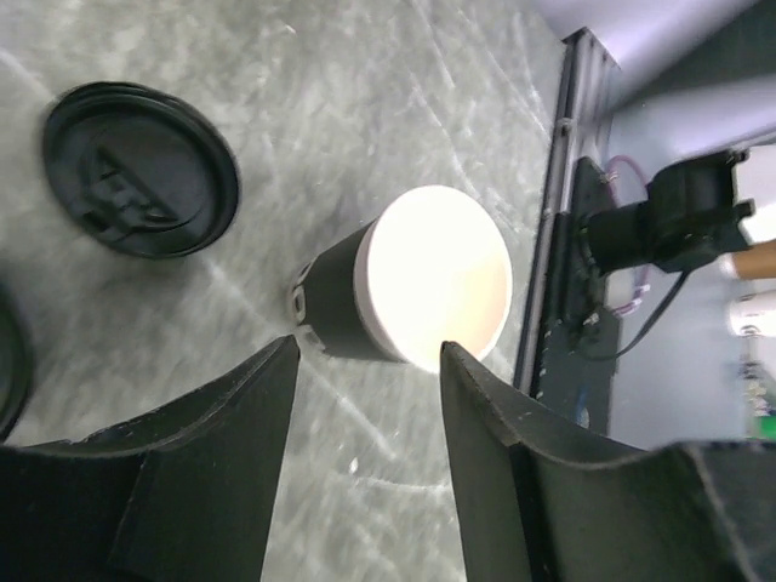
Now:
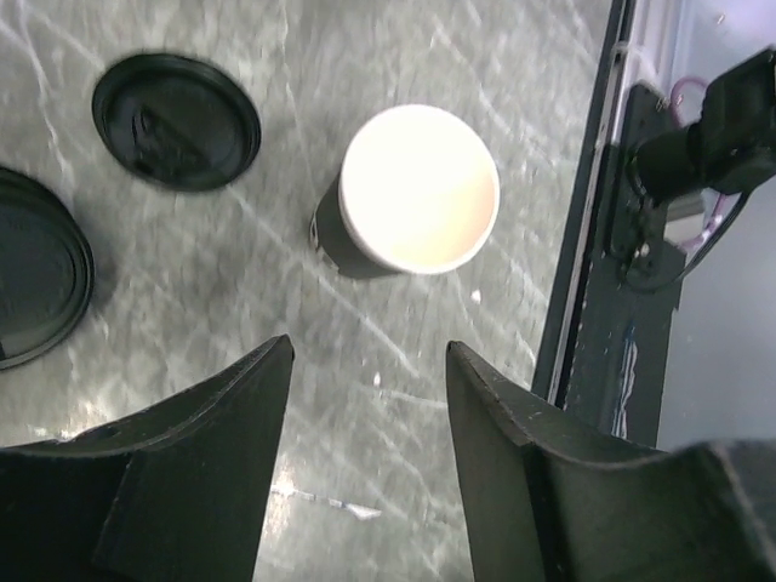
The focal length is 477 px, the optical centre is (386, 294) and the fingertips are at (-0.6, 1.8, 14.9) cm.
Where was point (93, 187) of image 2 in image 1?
[26, 243]
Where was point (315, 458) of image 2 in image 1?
[288, 566]
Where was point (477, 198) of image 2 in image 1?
[493, 283]
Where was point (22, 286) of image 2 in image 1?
out of view
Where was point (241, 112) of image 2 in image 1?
[216, 163]
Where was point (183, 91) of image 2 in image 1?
[149, 133]
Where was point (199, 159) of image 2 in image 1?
[165, 214]
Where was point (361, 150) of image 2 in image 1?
[386, 233]
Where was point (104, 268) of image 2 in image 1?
[37, 348]
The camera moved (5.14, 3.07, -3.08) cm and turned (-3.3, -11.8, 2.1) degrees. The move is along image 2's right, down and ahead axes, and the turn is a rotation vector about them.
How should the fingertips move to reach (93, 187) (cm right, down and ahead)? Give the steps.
In image 1: (26, 243)
Lens distortion: small
Without the rotation = (26, 243) rotated by (3.3, 11.8, -2.1) degrees = (158, 233)
Parallax in x = 158 − 93 = 65 px
Pixels from centre = 158 − 386 = -228 px
Depth = (focal length × move right − pixels from centre × move ahead) ÷ parallax = (477 × 5.14 − (-228) × (-3.08)) ÷ 65 = (2451.78 − 702.24) ÷ 65 = 1749.54 ÷ 65 = 26.9 cm
Right of the camera ≈ -16.7 cm
Down from the camera ≈ -6.1 cm
From the fingertips = (right, down, depth) − fingertips = (-16.7, -6.1, 26.9) − (-0.6, 1.8, 14.9) = (-16.1, -7.9, 12.0) cm
Between the fingers? no
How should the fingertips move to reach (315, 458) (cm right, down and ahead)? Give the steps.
In image 1: (288, 566)
Lens distortion: small
Without the rotation = (288, 566) rotated by (3.3, 11.8, -2.1) degrees = (398, 528)
Parallax in x = 398 − 315 = 83 px
Pixels from centre = 398 − 386 = 12 px
Depth = (focal length × move right − pixels from centre × move ahead) ÷ parallax = (477 × 5.14 − 12 × (-3.08)) ÷ 83 = (2451.78 − (-36.96)) ÷ 83 = 2488.74 ÷ 83 = 30.0 cm
Right of the camera = (x − centre x) × depth ÷ focal length = (315 − 386) × 30.0 ÷ 477 = -4.5 cm
Down from the camera = (y − centre y) × depth ÷ focal length = (458 − 294) × 30.0 ÷ 477 = 10.3 cm
From the fingertips = (right, down, depth) − fingertips = (-4.5, 10.3, 30.0) − (-0.6, 1.8, 14.9) = (-3.9, 8.5, 15.1) cm
Between the fingers? no
